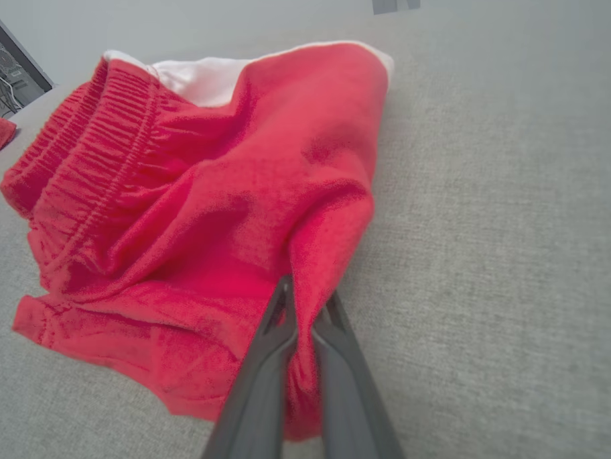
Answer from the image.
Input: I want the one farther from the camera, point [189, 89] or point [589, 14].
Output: Comparing point [589, 14] and point [189, 89], the more distant object is point [589, 14].
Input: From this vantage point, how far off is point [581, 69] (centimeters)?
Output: Measured from the camera, point [581, 69] is 16.1 cm away.
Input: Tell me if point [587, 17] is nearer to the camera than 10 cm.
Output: no
